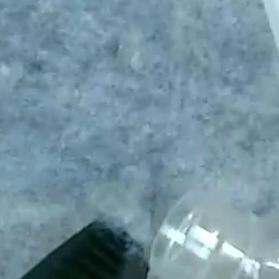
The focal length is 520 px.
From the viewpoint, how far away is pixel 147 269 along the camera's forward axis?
0.395 feet

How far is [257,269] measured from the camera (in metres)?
0.120

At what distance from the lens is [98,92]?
0.394 feet

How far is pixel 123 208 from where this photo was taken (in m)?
0.128

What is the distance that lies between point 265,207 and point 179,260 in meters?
0.024

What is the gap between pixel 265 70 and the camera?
0.115 m

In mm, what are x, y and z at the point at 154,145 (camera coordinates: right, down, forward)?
(4, 1, 123)

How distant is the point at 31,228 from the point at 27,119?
2.8cm

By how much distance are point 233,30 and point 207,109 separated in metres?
0.019

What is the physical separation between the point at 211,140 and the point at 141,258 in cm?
3.2

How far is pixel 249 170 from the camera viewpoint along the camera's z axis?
123mm

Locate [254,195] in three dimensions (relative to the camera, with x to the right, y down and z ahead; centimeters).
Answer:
(2.8, 1.4, 12.4)

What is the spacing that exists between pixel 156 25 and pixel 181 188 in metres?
0.039

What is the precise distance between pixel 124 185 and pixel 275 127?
0.127 feet

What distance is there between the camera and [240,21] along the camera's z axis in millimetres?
112

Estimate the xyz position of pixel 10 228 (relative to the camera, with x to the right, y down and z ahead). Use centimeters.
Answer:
(-3.2, 2.2, 13.2)

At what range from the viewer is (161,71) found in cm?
11.7

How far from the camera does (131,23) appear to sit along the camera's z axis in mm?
114
